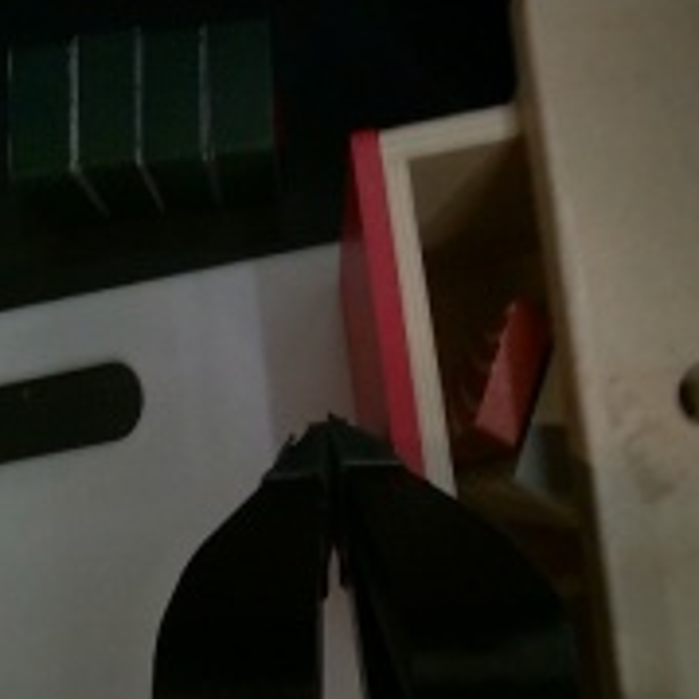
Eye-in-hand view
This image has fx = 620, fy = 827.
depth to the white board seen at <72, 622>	21.6 cm
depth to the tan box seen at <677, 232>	13.1 cm
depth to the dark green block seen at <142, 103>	20.6 cm
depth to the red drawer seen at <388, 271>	13.9 cm
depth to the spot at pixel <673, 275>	13.0 cm
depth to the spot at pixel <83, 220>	23.2 cm
